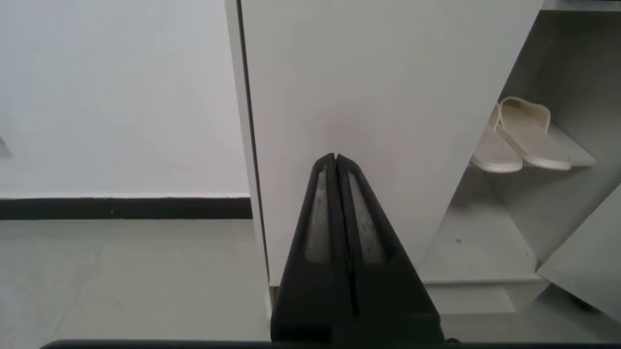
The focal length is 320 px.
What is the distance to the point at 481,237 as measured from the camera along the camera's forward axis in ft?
1.85

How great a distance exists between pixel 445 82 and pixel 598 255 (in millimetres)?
371

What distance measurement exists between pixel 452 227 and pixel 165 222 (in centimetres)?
60.2

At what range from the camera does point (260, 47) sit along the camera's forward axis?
0.793ft

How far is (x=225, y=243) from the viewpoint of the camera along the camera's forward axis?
0.68 metres

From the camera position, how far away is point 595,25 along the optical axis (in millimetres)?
430

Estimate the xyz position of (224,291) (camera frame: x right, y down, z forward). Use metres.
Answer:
(-0.162, 0.216, 0.612)

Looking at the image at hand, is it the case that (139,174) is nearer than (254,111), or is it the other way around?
(254,111)

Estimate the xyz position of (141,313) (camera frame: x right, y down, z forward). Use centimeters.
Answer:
(-30.5, 24.5, 57.8)

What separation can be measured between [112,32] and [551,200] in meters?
0.72

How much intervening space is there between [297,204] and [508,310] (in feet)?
1.66

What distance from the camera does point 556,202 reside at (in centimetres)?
48.7

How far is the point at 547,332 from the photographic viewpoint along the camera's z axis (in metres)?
0.58

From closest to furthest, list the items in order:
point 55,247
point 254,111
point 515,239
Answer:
point 254,111
point 515,239
point 55,247

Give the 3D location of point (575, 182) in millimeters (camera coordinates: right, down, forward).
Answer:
(381, 5, 453)

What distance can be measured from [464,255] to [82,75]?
694mm

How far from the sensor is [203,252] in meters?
0.67

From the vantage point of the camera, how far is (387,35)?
24.2 centimetres

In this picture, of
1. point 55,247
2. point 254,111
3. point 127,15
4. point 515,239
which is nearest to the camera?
point 254,111

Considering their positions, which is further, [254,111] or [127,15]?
[127,15]

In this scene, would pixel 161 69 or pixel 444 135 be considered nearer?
pixel 444 135

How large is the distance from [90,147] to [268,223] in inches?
17.45

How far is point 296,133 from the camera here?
29.5 cm
